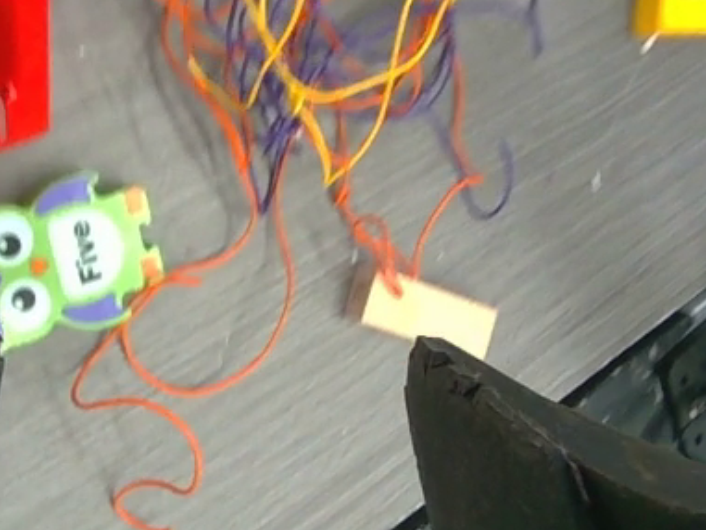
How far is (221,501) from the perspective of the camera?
33.1 centimetres

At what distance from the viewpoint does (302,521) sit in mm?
357

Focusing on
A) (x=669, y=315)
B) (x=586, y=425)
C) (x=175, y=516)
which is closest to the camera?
(x=586, y=425)

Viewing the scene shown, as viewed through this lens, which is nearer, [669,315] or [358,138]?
[358,138]

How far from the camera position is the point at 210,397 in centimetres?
32.3

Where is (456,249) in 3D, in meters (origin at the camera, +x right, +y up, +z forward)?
(0.047, 0.008, 0.394)

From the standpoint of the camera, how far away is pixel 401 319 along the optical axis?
0.360 meters

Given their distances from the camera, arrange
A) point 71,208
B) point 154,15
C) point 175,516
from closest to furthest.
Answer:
1. point 71,208
2. point 154,15
3. point 175,516

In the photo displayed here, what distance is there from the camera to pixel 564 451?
0.091 metres

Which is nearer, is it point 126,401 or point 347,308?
point 126,401

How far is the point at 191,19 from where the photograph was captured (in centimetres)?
30.2

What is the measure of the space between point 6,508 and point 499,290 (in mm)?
250

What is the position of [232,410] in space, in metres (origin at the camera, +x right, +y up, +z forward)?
(-0.051, -0.060, 0.330)

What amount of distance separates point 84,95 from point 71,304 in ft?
0.253

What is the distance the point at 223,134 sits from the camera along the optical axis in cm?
31.5

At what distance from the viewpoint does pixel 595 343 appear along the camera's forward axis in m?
0.460

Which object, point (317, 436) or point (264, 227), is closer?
point (264, 227)

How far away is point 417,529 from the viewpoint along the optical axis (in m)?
0.398

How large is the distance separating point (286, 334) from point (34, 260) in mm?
119

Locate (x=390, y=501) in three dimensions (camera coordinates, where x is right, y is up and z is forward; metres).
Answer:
(0.016, -0.110, 0.385)

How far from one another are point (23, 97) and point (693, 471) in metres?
0.201

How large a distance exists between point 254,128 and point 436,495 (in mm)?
219

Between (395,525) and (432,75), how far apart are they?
21.2 cm
